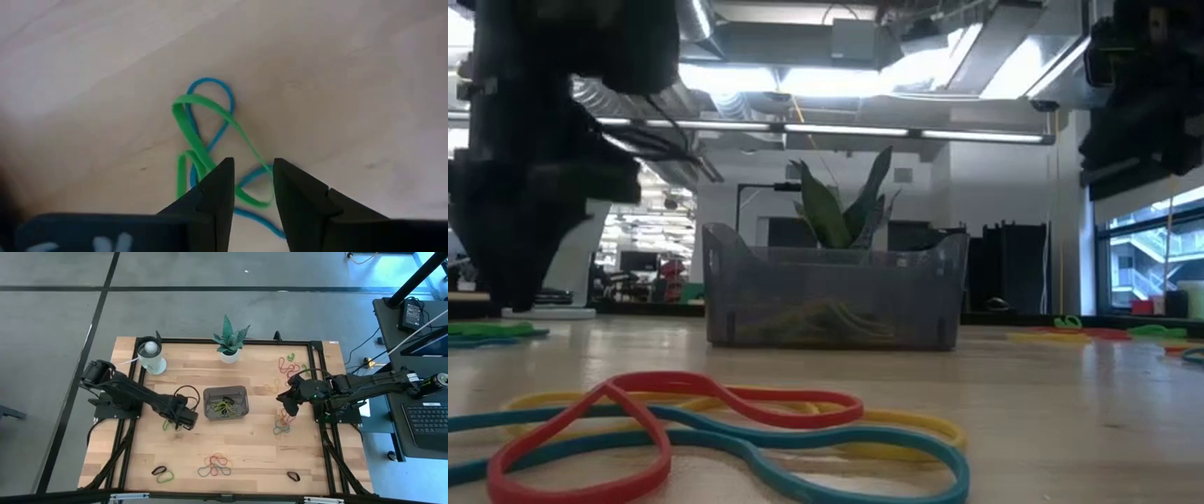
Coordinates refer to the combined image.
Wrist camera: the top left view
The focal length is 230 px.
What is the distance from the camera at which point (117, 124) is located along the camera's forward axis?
0.135m

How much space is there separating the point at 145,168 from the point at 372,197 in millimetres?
133

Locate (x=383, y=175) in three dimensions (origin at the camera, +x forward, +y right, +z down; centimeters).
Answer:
(12.3, 8.6, 2.6)

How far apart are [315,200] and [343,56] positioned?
8.0 cm

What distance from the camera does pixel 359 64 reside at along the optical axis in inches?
4.38

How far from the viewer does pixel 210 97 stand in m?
0.124

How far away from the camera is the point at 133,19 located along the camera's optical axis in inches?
4.70

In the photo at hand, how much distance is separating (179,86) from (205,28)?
34 millimetres

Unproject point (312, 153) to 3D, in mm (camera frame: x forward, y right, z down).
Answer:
(125, 48, 14)

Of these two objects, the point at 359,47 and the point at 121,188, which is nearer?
the point at 359,47

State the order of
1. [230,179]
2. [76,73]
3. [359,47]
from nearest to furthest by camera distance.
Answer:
[230,179], [359,47], [76,73]

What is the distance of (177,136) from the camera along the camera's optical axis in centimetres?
13.2

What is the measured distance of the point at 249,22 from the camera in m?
0.113

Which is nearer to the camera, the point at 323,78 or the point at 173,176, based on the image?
the point at 323,78

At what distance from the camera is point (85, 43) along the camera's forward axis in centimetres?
12.6

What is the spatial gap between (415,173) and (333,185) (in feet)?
0.138

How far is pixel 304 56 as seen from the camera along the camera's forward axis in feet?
0.372

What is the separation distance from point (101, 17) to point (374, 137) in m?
0.159

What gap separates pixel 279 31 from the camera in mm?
112

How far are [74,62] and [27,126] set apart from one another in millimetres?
55

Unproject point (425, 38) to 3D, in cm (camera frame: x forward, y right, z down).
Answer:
(10.5, 9.3, -4.2)

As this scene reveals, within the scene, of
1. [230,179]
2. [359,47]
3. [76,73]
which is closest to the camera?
[230,179]

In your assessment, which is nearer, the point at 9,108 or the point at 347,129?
the point at 347,129
